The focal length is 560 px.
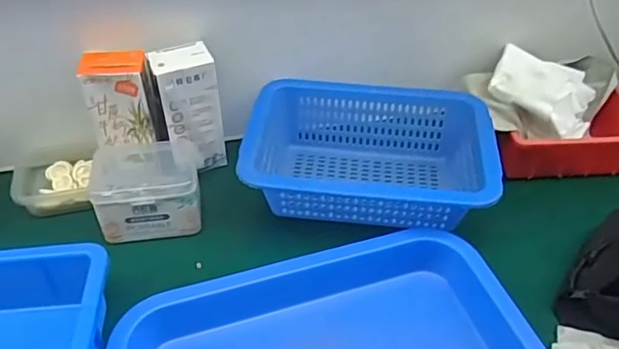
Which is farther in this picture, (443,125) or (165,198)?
(443,125)

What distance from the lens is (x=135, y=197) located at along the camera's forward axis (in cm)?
48.4

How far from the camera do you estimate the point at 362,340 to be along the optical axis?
480 mm

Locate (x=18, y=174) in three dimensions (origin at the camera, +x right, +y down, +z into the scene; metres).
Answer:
(-0.281, 0.000, 0.541)

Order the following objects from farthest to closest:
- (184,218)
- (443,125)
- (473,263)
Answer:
(443,125)
(184,218)
(473,263)

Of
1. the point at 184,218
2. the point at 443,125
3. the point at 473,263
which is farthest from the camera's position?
the point at 443,125

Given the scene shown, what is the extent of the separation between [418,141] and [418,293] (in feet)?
0.60

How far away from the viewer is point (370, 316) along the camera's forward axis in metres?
0.48

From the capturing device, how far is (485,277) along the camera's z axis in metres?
0.45

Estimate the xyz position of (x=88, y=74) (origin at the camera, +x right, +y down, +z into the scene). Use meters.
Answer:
(-0.194, -0.088, 0.492)

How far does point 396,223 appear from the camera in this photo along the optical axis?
518mm

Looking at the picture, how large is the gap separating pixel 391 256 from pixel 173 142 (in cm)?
23.6

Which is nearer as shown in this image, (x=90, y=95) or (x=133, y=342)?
(x=133, y=342)

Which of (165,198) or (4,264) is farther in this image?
(165,198)

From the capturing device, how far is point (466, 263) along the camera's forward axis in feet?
1.51

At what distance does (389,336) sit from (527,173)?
0.23 metres

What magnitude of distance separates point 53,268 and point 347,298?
242mm

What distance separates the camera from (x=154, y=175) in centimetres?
56.8

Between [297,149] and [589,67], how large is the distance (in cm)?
35.8

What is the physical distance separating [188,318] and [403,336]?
0.602ft

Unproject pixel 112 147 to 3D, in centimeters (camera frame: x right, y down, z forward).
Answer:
(-19.2, -2.6, 54.5)

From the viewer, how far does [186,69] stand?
1.659 ft

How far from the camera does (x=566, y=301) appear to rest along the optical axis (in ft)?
1.51
